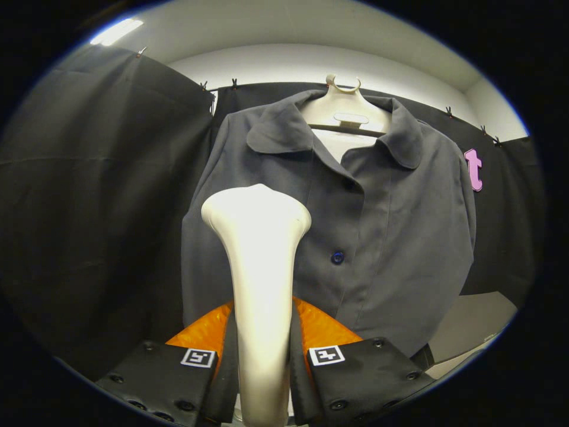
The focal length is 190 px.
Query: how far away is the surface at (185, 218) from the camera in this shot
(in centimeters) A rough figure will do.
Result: Approx. 23 cm
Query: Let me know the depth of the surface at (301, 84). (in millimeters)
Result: Approx. 957 mm
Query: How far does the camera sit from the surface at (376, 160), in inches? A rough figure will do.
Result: Approx. 9 in
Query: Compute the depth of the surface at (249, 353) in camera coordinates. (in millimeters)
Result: Approx. 81 mm
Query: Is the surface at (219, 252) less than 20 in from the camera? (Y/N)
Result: Y
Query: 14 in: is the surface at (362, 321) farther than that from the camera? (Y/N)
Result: N
